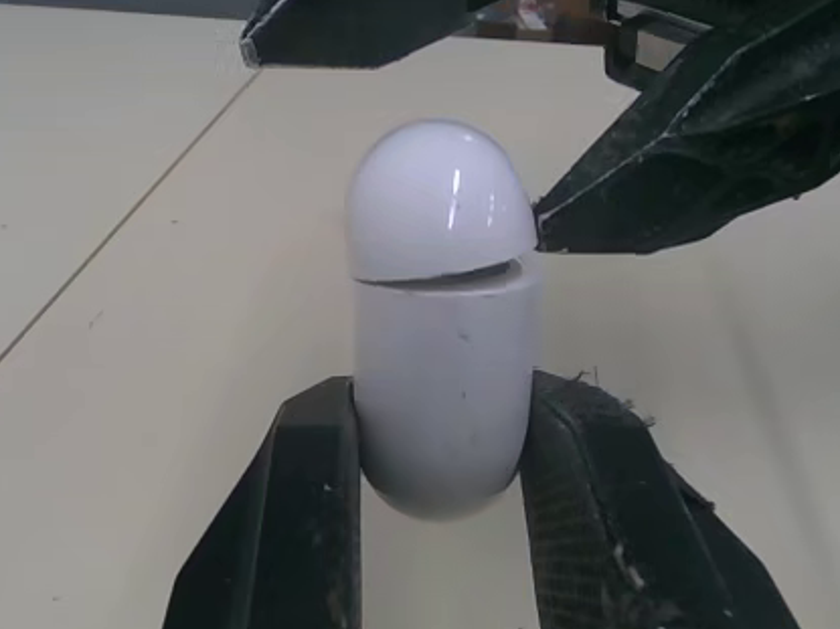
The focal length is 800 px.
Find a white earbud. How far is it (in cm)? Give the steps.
Pixel: (442, 223)
Opposite edges: (438, 121), (454, 517)
Apparent size = sqrt((454 - 438)^2 + (517 - 121)^2) = 396 px
Physical size ≈ 4.2 cm
Distance = focal length * physical size / apparent size = 800 * 4.2 / 396 = 8.5 cm
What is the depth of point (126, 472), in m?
0.25
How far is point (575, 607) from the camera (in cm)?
6.9
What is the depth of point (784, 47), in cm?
9.3
